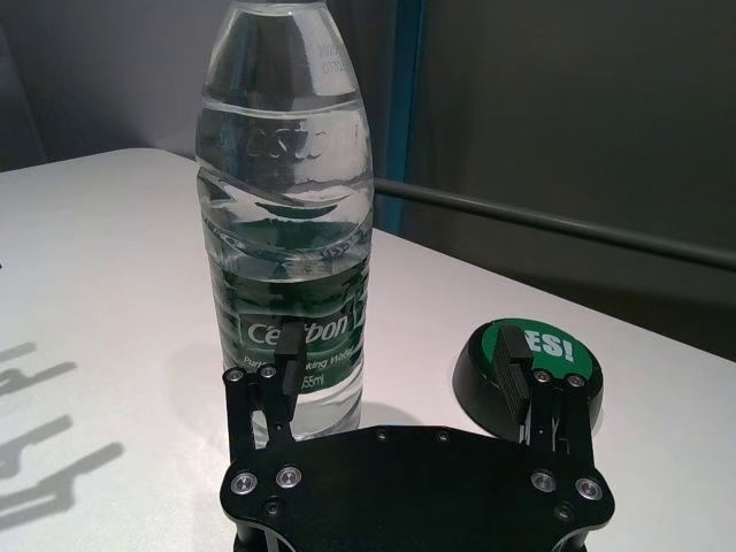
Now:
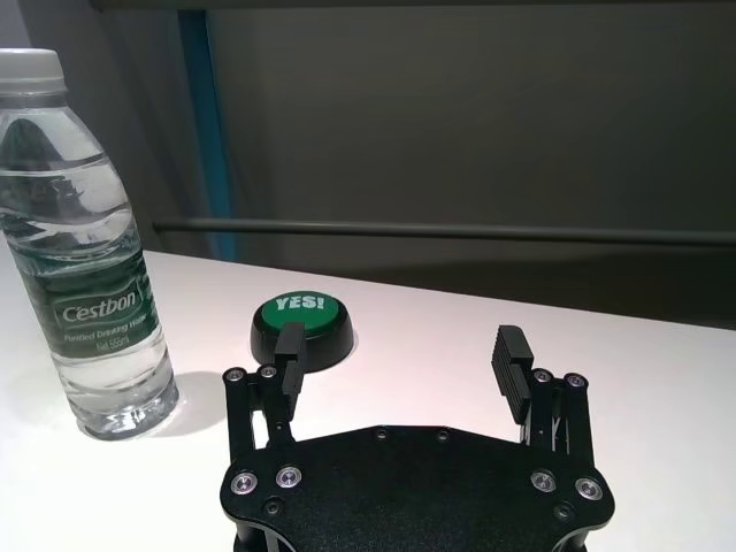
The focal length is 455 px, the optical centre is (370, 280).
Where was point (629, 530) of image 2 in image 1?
out of view
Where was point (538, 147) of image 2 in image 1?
out of view
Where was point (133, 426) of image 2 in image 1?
hidden
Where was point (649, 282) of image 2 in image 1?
out of view
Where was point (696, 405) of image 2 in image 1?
out of view
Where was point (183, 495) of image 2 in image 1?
out of view
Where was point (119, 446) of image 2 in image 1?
hidden
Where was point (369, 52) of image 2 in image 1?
out of view
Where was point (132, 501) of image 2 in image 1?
out of view
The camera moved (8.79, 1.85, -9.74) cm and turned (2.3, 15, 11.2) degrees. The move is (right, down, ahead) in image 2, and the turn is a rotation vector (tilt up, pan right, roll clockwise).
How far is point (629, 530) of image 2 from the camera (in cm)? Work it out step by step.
Match in image 1: out of view, so can't triangulate
Estimated depth ≈ 25.1 cm
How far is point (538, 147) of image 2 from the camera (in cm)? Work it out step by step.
Match in image 1: out of view, so can't triangulate
Estimated depth ≈ 72.9 cm
